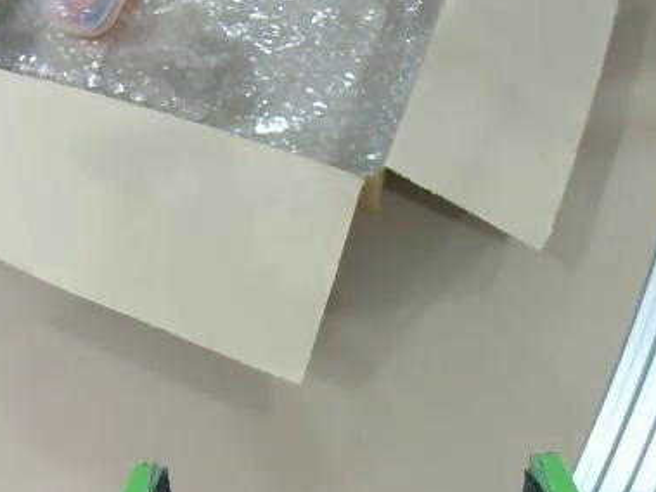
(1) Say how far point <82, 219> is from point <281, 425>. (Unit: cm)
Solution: 18.4 cm.
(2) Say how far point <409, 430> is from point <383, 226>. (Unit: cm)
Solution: 13.4 cm.
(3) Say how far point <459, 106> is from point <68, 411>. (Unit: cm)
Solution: 33.4 cm.
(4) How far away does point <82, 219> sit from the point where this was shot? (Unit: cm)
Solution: 35.6 cm.
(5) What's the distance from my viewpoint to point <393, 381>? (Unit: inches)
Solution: 15.6 in.
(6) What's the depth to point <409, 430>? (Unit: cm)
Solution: 39.3 cm.
